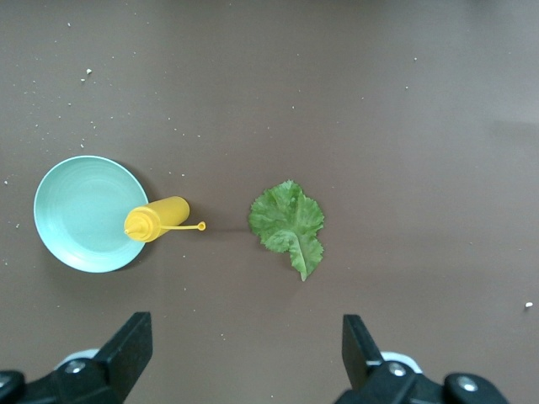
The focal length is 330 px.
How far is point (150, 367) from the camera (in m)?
0.60
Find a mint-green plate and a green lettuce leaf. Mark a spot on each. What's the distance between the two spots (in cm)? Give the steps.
Mint-green plate: pixel (80, 211), depth ≈ 56.0 cm
Green lettuce leaf: pixel (288, 221), depth ≈ 54.8 cm
Gap across the image ≈ 35.9 cm
Depth gap = 56.0 − 54.8 = 1.2 cm
Distance = √(gap across the image² + depth gap²) = √(35.9² + 1.2²) = 35.9 cm
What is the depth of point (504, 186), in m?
0.54
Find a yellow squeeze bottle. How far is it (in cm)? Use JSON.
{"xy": [156, 219], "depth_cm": 41.8}
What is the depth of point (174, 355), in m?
0.60
